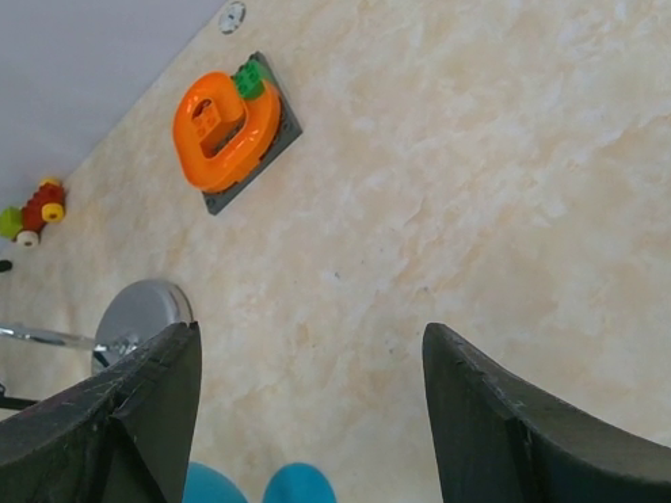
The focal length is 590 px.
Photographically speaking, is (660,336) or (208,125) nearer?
(660,336)

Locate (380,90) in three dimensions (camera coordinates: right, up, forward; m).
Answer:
(0.038, 0.139, 0.509)

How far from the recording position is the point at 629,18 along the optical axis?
39.3cm

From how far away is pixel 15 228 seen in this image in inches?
31.25

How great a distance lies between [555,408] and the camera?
0.300 ft

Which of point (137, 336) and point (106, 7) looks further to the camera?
point (106, 7)

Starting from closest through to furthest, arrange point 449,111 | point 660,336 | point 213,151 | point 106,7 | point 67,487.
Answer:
point 67,487 → point 660,336 → point 449,111 → point 213,151 → point 106,7

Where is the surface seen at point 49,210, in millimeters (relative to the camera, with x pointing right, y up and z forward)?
(-383, 54, 774)

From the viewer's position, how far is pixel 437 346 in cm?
13.4

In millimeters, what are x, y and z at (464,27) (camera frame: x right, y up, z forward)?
(103, 180, 473)

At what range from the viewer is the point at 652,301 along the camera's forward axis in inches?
13.39

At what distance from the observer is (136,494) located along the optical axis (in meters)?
0.10

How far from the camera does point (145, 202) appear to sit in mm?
681

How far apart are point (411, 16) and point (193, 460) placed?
43.9cm

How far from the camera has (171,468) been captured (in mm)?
117

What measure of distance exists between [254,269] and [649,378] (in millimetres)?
335

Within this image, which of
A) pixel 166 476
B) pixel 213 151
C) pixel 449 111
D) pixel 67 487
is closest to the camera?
pixel 67 487

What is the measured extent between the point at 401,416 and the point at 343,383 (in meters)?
0.06

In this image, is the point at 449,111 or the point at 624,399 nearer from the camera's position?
the point at 624,399

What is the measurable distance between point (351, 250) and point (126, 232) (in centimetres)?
33.3

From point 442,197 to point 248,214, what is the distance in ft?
0.68

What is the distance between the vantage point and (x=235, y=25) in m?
0.66

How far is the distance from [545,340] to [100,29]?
0.59m
